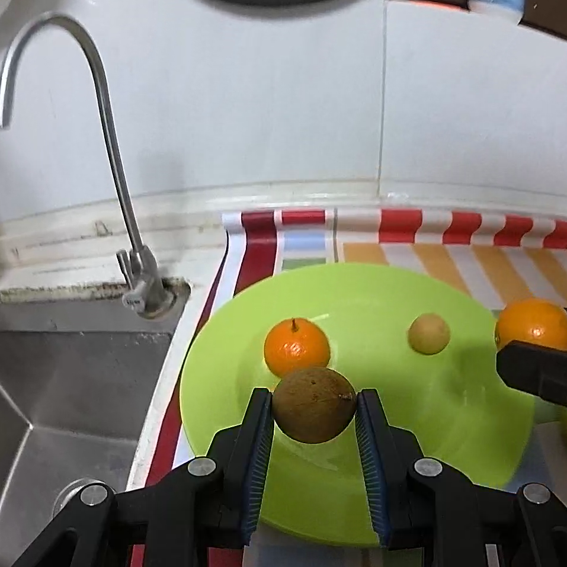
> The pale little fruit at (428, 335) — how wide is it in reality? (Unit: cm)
2.8 cm
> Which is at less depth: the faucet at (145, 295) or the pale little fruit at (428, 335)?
the pale little fruit
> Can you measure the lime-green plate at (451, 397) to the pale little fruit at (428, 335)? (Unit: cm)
4.3 cm
